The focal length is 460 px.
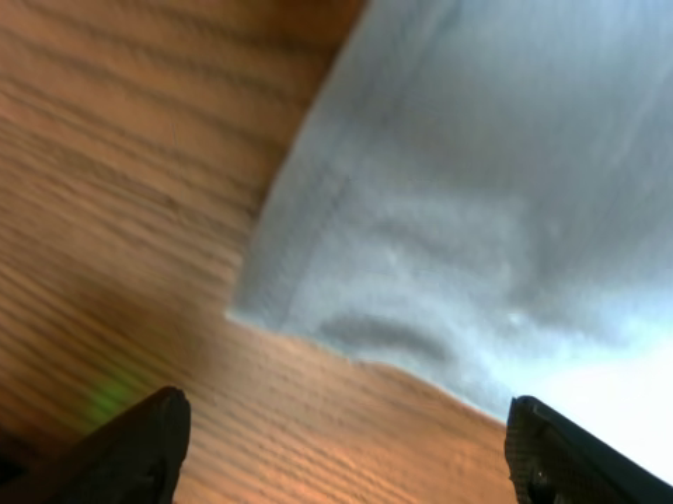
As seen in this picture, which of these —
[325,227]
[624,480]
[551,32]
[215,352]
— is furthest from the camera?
[215,352]

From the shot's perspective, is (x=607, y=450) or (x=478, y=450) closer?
(x=607, y=450)

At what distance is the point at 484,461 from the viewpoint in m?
0.141

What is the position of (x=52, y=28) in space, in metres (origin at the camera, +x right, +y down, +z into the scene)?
(-0.064, -0.050, 0.103)

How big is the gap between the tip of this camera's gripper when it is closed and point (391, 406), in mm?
46

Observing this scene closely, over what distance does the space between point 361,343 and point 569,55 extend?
8.6cm

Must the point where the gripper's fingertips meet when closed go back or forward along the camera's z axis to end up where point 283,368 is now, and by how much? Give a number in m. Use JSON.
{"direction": "forward", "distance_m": 0.041}

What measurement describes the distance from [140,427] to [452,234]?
0.255 ft

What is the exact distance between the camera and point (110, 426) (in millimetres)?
75

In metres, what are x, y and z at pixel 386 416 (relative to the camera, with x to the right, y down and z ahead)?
(0.015, 0.050, 0.139)

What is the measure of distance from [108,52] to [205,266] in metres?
0.056

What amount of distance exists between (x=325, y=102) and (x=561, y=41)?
0.164 ft

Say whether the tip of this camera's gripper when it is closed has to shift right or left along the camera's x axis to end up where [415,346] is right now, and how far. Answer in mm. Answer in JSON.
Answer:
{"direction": "right", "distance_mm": 20}

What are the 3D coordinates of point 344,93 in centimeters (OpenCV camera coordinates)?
(0.2, -3.5, 10.0)

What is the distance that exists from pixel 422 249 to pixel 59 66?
0.315 feet

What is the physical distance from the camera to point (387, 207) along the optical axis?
0.110m

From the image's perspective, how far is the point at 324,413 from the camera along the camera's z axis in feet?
0.465

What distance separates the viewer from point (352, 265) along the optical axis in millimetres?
118

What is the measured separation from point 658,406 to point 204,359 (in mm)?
132

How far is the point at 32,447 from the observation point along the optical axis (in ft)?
0.548

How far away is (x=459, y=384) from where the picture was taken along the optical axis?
130mm

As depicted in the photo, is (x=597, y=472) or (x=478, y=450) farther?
(x=478, y=450)

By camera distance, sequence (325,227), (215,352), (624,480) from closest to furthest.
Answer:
(624,480) < (325,227) < (215,352)

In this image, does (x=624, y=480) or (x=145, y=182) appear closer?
(x=624, y=480)

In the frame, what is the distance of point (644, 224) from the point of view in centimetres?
10.3

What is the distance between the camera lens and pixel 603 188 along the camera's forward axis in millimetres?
101

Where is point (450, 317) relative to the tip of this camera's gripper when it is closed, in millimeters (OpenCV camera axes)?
(29, -17, 26)
